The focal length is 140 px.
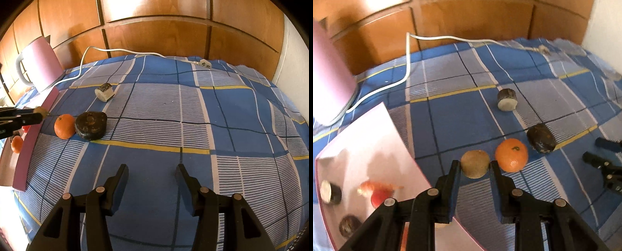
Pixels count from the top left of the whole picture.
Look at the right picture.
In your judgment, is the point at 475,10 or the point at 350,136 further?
the point at 475,10

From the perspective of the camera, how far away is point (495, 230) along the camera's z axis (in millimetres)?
126

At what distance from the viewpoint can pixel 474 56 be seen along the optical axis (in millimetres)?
330

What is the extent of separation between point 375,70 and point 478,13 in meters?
0.338

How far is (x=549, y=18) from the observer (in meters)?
0.368

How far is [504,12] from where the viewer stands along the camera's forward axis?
0.339m

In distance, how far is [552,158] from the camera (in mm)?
178

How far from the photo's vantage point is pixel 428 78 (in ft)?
0.931

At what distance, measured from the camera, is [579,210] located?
123 millimetres

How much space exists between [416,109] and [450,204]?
191mm

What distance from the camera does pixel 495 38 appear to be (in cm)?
41.3

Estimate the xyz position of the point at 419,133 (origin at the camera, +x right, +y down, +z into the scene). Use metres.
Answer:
(-0.072, 0.012, 0.205)

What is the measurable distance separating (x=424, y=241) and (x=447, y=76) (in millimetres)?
287

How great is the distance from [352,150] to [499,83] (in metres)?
0.299

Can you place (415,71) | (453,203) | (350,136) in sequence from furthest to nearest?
1. (415,71)
2. (350,136)
3. (453,203)

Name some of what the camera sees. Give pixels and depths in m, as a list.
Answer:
- pink tray (365, 150): 0.185 m
- small brown kiwi-like fruit (475, 163): 0.117 m

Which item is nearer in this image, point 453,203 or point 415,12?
point 453,203

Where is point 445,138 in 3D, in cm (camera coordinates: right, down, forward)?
(-3.1, 1.9, 20.0)
